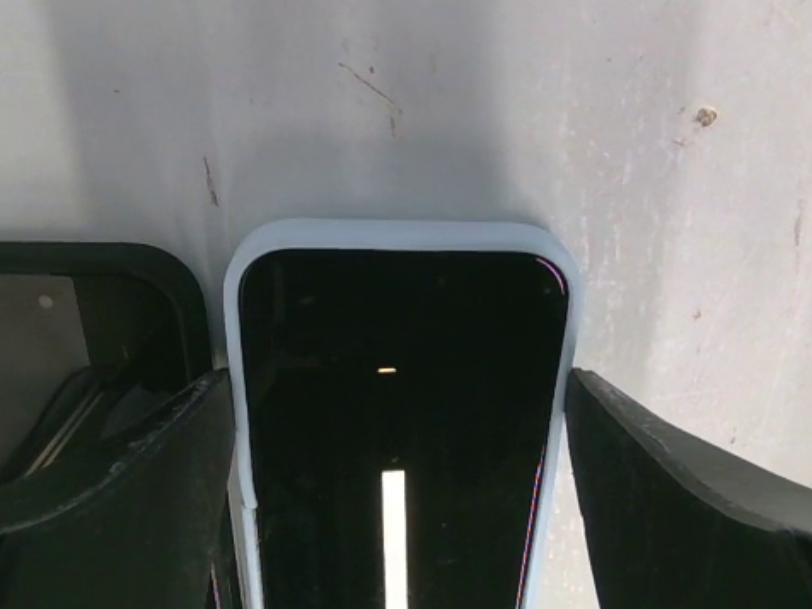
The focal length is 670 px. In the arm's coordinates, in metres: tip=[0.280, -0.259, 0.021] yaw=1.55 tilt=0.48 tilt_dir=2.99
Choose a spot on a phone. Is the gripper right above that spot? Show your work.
Phone: pixel (401, 350)
Where the gripper would land: (401, 374)
Error right in the image ≈ 0.000 m
Error up in the image ≈ 0.007 m
Image right, in the arm's axes = (cos(yaw), sin(yaw)) = (cos(1.55), sin(1.55)) = (0.021, 1.000)
Image up, in the arm's axes = (-sin(yaw), cos(yaw)) = (-1.000, 0.021)
Move = error right × image right + error up × image up = 0.000 × (0.021, 1.000) + 0.007 × (-1.000, 0.021) = (-0.007, 0.000) m
New position = tip + move = (0.280, -0.259) + (-0.007, 0.000) = (0.273, -0.259) m
Length of the move = √((-0.007)² + 0.000²) = 0.007 m
Lined up (within 0.02 m)? 0.007 < 0.02, so yes
